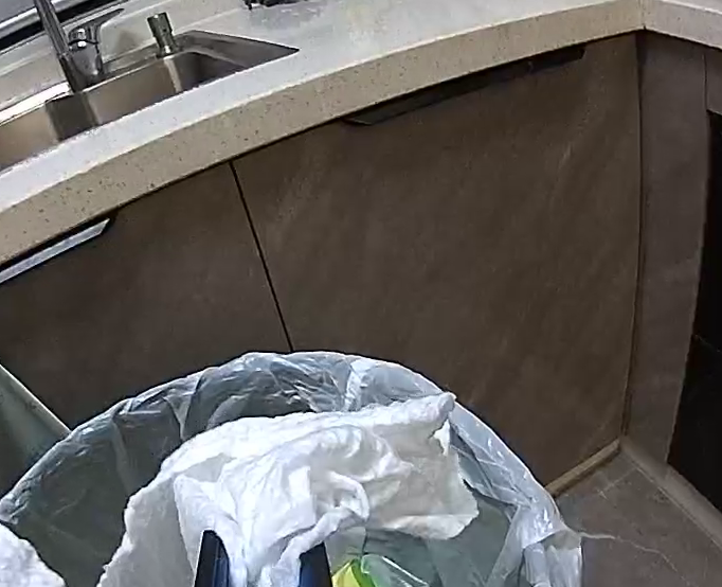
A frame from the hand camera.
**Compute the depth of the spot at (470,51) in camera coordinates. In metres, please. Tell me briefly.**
The estimated depth of the spot at (470,51) from the camera is 0.581 m.

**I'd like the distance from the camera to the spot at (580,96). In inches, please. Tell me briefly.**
The spot at (580,96) is at a depth of 27.0 in.

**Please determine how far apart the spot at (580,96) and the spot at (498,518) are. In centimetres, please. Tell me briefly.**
Measured point to point, the spot at (580,96) and the spot at (498,518) are 56.5 cm apart.

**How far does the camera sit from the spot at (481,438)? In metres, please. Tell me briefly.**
In this image, the depth of the spot at (481,438) is roughly 0.253 m.

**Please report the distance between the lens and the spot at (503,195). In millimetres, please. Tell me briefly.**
Seen from the camera, the spot at (503,195) lies at a depth of 691 mm.

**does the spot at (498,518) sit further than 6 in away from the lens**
Yes

